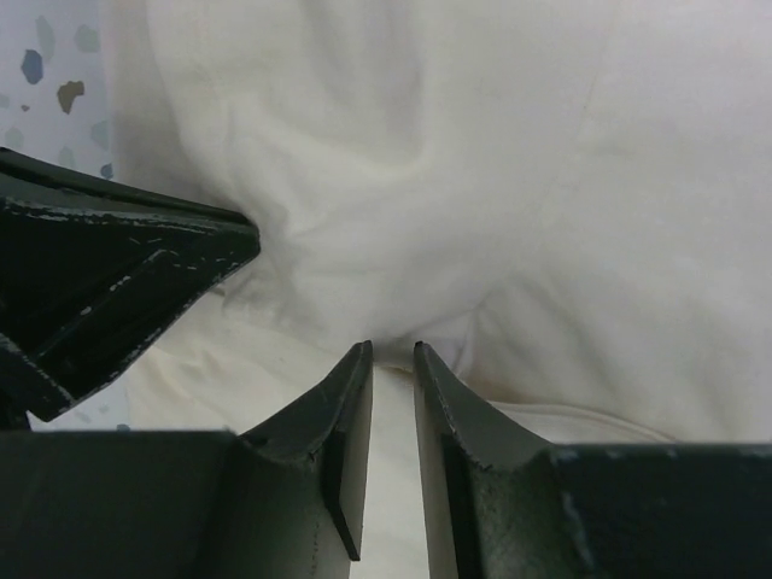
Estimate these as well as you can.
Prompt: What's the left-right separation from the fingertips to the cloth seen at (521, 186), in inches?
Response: 1.6 inches right

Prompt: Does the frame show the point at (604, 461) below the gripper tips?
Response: yes

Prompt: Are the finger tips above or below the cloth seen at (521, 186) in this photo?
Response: below

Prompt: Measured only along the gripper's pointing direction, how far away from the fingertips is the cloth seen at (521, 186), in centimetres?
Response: ~3.6 centimetres

